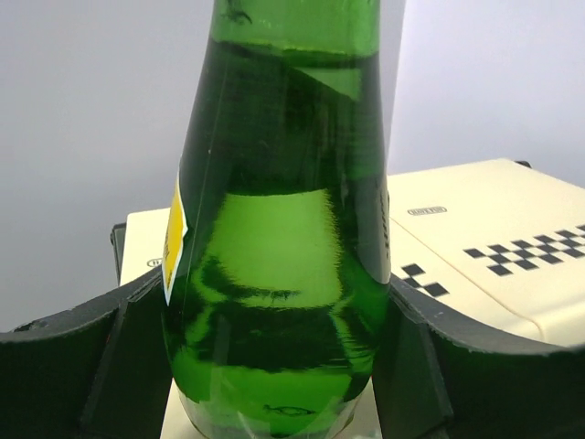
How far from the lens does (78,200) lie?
41.0cm

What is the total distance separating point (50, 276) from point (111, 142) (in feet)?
0.592

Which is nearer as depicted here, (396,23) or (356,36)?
(356,36)

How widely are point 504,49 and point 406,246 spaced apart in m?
0.365

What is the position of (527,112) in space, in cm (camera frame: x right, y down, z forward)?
(31.7, -14.6, 47.5)

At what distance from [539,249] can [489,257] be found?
1.80 inches

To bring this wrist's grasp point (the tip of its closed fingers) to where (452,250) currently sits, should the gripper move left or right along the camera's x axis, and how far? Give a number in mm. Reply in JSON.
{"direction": "right", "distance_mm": 133}

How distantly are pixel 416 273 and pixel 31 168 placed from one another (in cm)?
41.2

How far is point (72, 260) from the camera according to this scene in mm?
427

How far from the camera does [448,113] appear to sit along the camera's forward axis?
55.1 cm

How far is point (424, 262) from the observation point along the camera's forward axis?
0.266m

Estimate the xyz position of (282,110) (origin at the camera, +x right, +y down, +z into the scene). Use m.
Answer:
(-0.002, -0.020, 0.064)

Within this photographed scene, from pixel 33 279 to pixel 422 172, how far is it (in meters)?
0.484

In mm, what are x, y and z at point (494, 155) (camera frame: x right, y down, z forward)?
(299, -99, 524)

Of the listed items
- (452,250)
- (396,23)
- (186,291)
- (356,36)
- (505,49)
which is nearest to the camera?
(356,36)

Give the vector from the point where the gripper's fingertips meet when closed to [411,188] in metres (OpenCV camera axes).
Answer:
(0.137, -0.054, 0.240)

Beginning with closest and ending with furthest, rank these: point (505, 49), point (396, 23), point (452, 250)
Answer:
point (452, 250), point (505, 49), point (396, 23)

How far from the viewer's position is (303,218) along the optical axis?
0.237ft

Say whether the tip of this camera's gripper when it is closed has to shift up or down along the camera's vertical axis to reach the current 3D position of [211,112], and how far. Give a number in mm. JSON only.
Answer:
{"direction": "up", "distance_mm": 39}

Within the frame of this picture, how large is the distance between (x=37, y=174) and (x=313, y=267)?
17.07 inches

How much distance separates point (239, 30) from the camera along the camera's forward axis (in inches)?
2.39

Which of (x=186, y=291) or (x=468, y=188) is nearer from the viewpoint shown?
(x=186, y=291)

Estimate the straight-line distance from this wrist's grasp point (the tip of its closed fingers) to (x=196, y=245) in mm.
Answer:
75

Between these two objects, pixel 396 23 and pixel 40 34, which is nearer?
pixel 40 34

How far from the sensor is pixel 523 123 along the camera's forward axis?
482mm

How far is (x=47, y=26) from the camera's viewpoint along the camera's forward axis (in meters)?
0.349

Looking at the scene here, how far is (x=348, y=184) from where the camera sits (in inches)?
2.87
